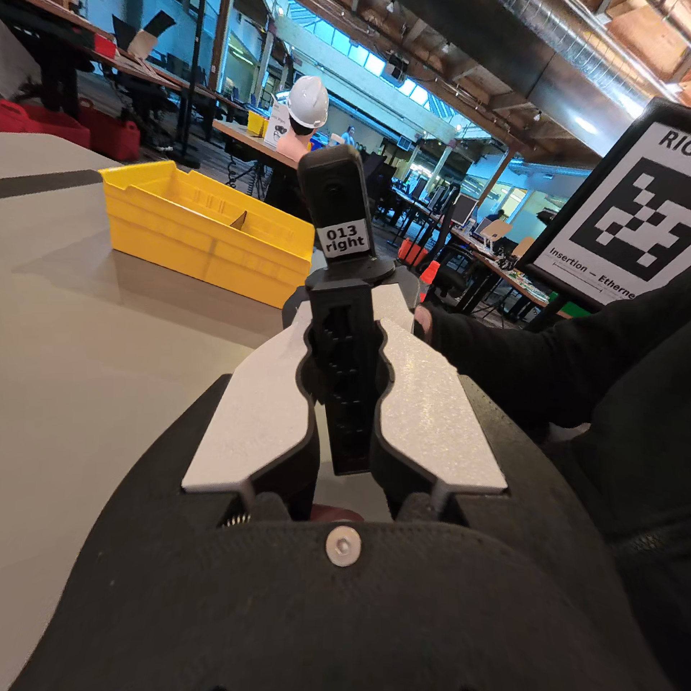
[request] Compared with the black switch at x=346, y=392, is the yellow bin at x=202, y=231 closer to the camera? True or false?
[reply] false
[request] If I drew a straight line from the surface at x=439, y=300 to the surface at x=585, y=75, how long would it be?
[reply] 109.0 in
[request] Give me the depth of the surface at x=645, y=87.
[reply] 122.8 in
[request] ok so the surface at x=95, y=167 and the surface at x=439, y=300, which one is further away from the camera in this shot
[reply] the surface at x=439, y=300
